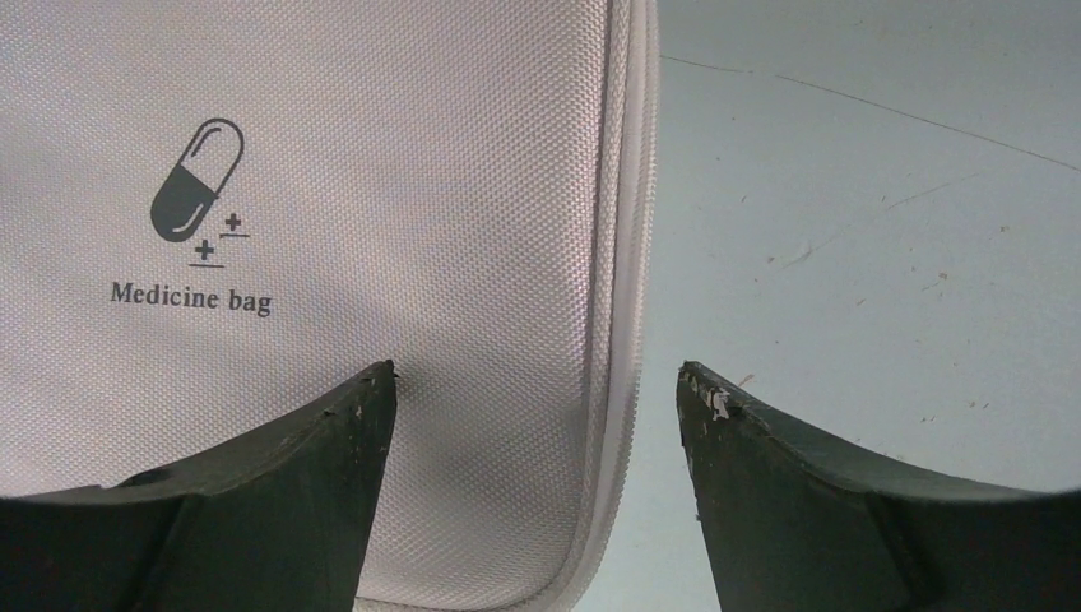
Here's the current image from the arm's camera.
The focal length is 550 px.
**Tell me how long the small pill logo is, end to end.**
3.8 cm

